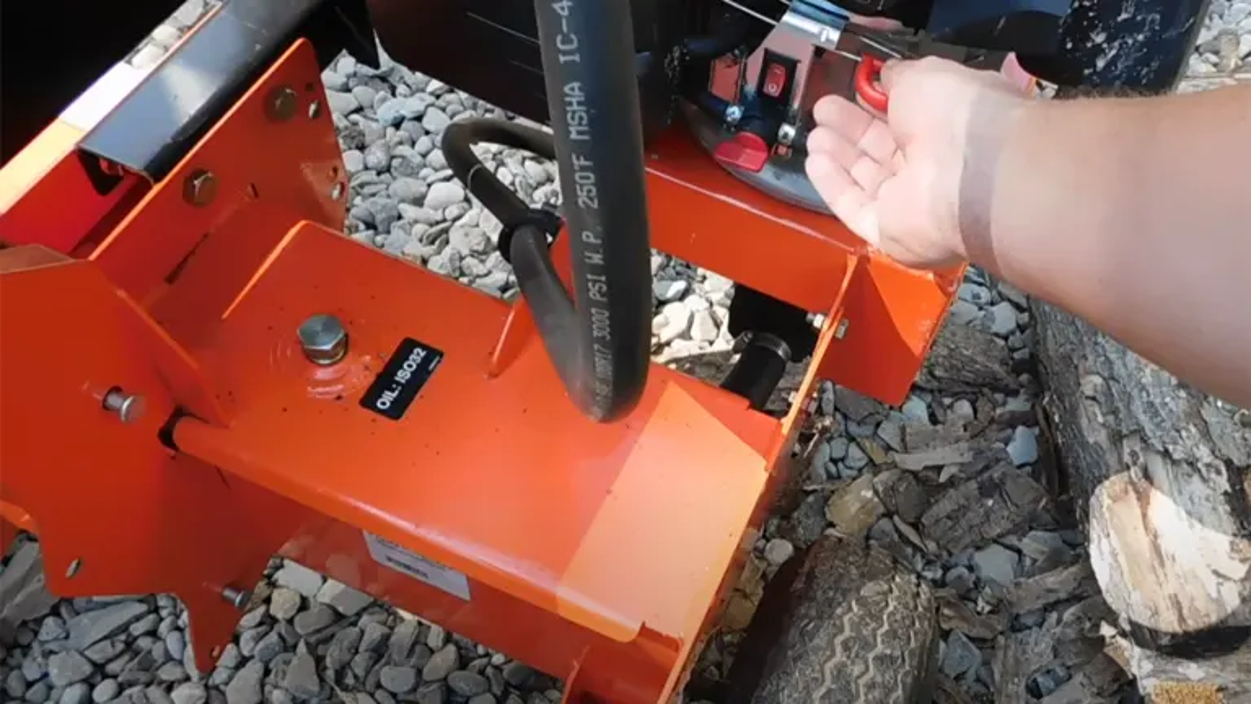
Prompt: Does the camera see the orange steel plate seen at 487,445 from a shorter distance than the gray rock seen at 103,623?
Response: yes

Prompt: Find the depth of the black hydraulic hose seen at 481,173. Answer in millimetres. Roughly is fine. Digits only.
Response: 1146

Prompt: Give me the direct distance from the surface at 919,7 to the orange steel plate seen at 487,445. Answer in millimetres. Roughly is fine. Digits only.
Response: 315

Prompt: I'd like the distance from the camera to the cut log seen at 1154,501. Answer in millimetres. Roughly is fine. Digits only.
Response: 1209

